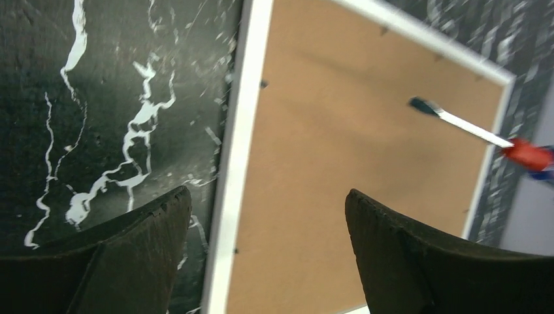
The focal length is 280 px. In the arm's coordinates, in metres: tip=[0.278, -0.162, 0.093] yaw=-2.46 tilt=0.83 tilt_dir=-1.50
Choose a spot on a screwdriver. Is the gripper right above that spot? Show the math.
Screwdriver: at (534, 157)
Going straight down, the gripper lands at: (213, 162)
Offset right in the image ~ 0.151 m
Offset up in the image ~ 0.015 m
Image right, in the arm's axes = (cos(yaw), sin(yaw)) = (cos(-2.46), sin(-2.46)) = (-0.777, -0.630)
Image up, in the arm's axes = (-sin(yaw), cos(yaw)) = (0.630, -0.777)
Move = offset right * image right + offset up * image up = 0.151 * (-0.777, -0.630) + 0.015 * (0.630, -0.777) = (-0.108, -0.107) m
Target = tip + move = (0.278, -0.162) + (-0.108, -0.107) = (0.170, -0.269) m
Distance to move = sqrt((-0.108)**2 + (-0.107)**2) = 0.152 m
Lined up (within 0.02 m)? 0.152 >= 0.02, so no
